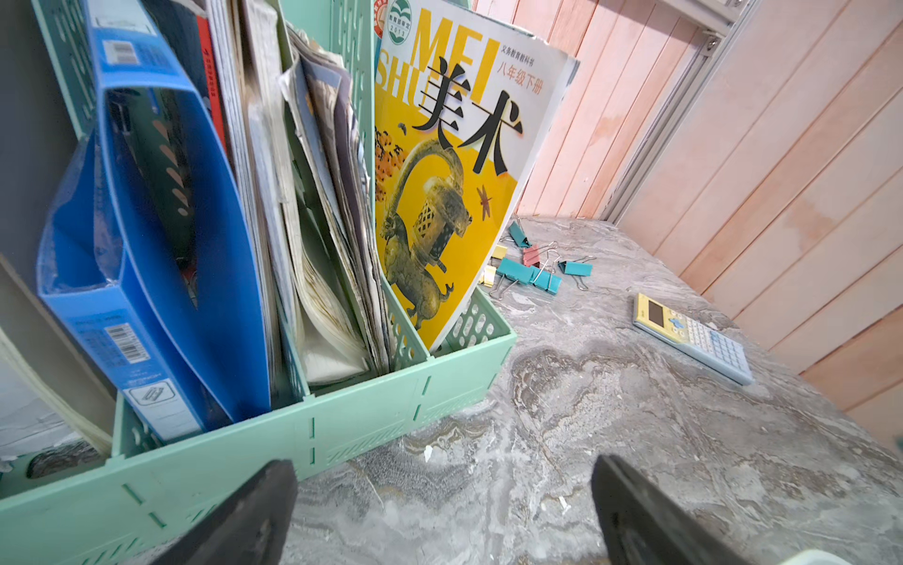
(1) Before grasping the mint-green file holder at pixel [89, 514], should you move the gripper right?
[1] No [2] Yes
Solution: 1
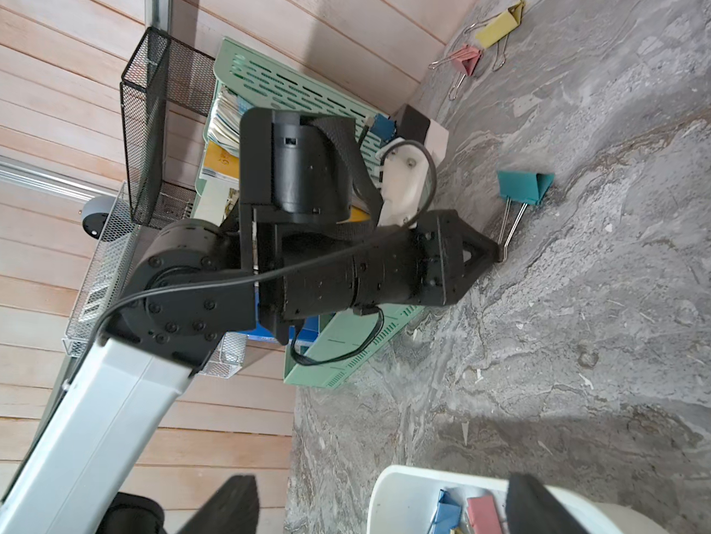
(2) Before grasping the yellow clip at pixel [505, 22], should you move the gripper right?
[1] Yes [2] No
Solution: 1
